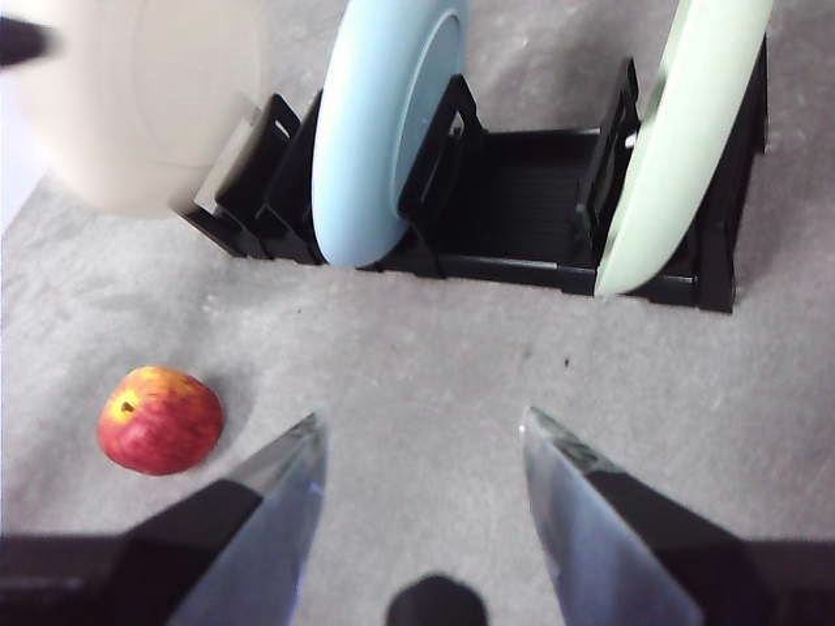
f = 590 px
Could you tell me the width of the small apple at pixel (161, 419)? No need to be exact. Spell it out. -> Eight centimetres
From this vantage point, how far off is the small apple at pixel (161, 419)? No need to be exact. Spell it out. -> Thirty-eight centimetres
